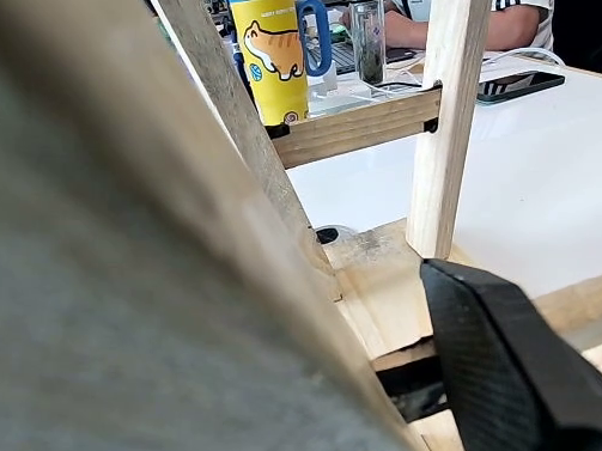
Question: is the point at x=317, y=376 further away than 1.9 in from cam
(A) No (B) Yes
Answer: (B) Yes

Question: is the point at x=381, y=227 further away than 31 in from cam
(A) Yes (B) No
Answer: (B) No

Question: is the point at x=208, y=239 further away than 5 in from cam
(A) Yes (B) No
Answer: (B) No

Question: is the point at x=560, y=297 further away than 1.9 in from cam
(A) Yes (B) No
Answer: (A) Yes

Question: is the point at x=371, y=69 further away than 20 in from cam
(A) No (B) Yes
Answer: (B) Yes

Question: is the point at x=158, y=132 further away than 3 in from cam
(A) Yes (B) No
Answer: (B) No

